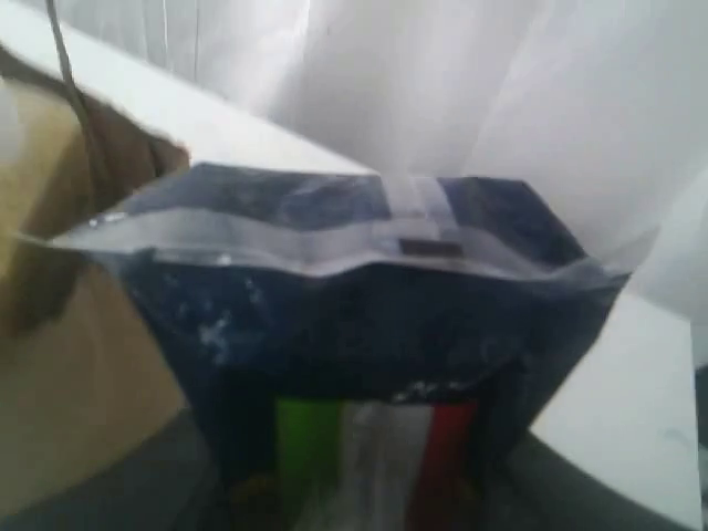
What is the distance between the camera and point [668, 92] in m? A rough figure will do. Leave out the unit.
0.56
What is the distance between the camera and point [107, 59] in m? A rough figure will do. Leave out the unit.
0.73
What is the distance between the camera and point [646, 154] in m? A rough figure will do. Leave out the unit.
0.61
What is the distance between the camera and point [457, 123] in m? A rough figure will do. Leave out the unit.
0.67
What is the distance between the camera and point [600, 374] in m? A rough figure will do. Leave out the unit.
0.59
